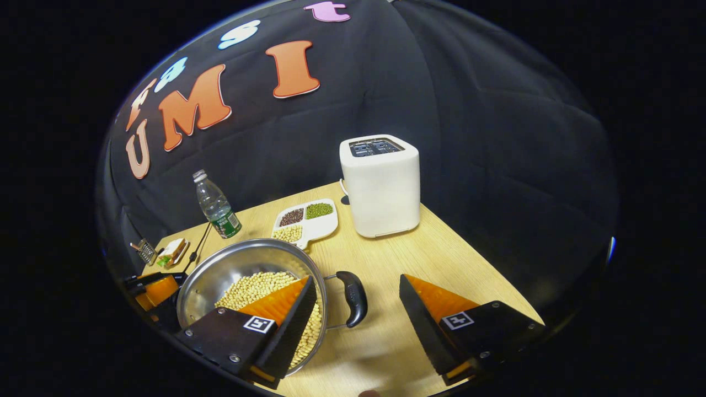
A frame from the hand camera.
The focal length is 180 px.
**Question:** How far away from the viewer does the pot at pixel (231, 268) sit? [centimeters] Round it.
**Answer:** 25cm

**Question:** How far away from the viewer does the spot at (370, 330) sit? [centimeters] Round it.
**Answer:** 16cm

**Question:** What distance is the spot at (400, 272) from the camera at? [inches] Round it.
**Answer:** 9in

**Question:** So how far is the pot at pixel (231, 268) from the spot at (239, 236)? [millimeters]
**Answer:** 101mm

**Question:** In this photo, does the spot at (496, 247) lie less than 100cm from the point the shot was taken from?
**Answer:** Yes

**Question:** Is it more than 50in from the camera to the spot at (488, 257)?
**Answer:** No

